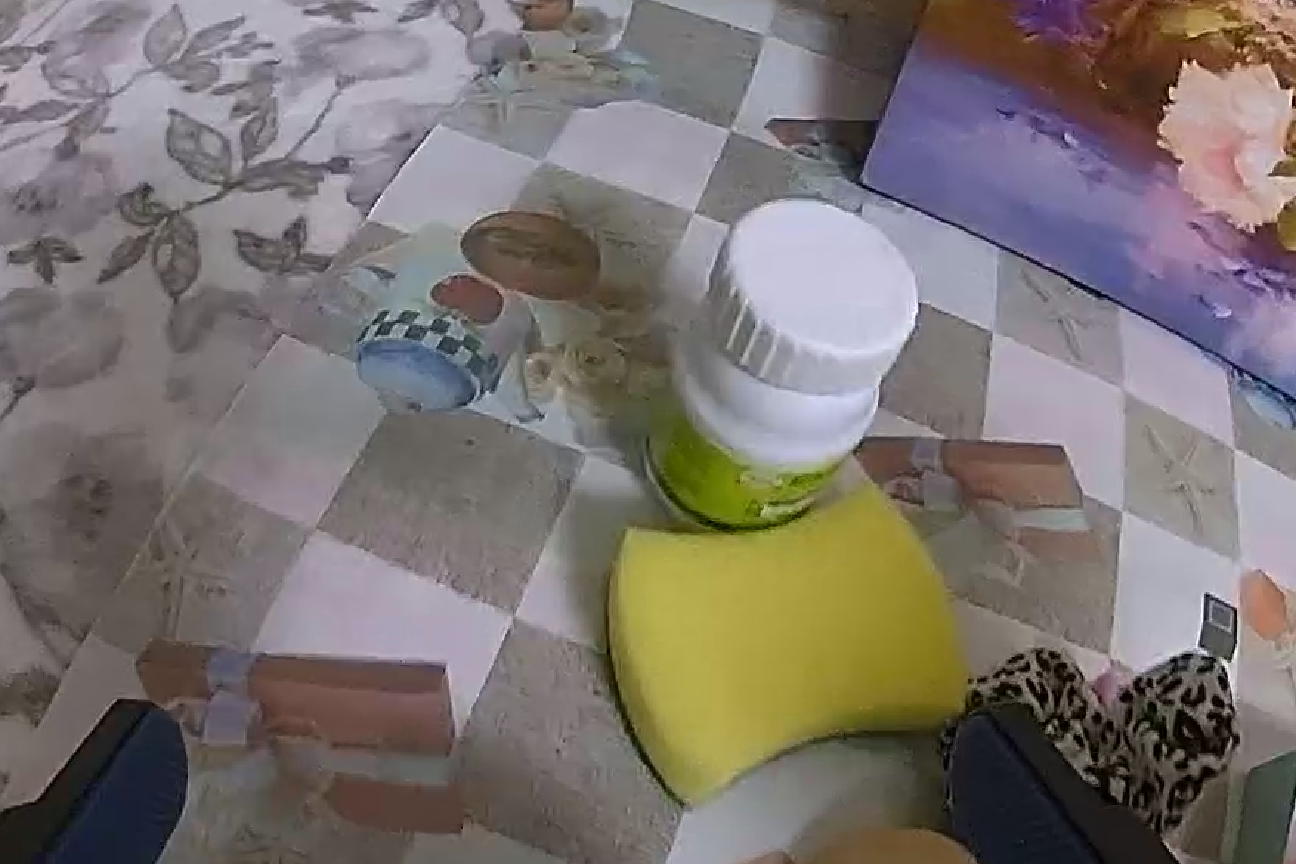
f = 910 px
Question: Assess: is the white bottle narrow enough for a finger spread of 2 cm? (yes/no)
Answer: no

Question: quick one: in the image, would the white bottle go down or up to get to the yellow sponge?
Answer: down

